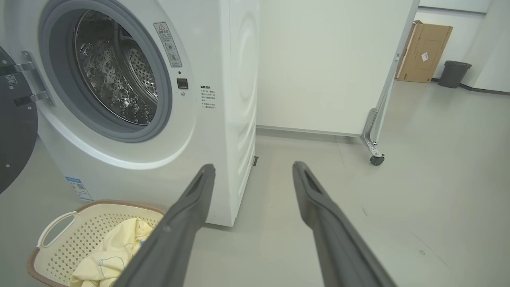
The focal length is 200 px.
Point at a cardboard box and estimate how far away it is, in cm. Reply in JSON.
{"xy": [424, 51], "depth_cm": 230.5}
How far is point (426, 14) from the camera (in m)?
2.301
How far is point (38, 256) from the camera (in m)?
0.402
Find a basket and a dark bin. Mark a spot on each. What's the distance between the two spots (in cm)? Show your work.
Basket: at (60, 235), depth ≈ 45.9 cm
Dark bin: at (454, 74), depth ≈ 232.7 cm
Gap in the image plane ≈ 310.8 cm
Depth gap = 232.7 - 45.9 = 186.8 cm
Straight-line distance = √(gap in the image plane² + depth gap²) = √(310.8² + 186.8²) = 362.6 cm
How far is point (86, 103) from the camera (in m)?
0.489
